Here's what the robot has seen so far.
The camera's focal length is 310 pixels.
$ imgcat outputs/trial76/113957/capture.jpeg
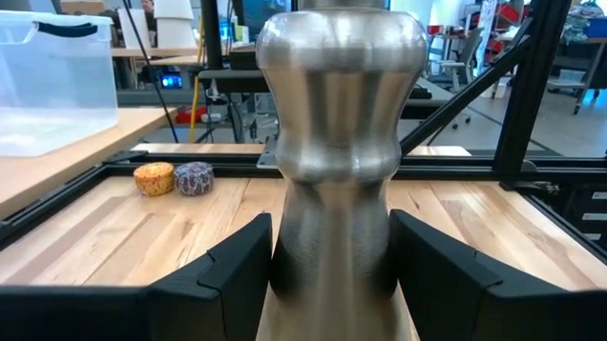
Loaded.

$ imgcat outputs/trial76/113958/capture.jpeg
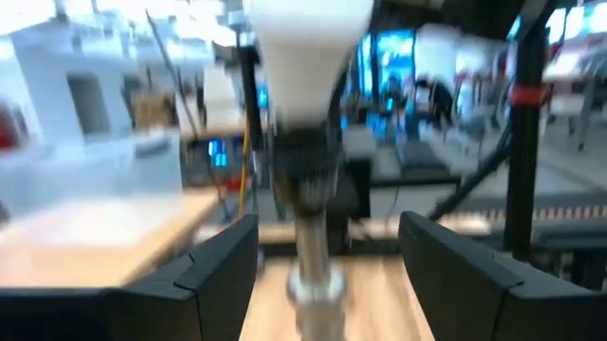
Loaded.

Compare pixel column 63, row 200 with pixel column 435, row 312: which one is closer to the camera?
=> pixel column 435, row 312
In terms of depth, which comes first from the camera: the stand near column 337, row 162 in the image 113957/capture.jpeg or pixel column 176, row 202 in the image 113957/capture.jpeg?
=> stand near column 337, row 162 in the image 113957/capture.jpeg
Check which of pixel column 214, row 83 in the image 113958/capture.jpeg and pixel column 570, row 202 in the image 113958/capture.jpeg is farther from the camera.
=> pixel column 570, row 202 in the image 113958/capture.jpeg
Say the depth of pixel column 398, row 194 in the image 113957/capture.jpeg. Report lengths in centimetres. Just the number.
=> 54.9
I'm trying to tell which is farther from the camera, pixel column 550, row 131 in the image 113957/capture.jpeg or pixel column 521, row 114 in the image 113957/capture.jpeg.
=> pixel column 550, row 131 in the image 113957/capture.jpeg
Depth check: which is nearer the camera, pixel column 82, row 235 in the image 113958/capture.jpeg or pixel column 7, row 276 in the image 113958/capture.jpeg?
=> pixel column 7, row 276 in the image 113958/capture.jpeg
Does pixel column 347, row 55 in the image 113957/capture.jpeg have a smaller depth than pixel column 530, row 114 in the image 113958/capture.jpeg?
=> yep
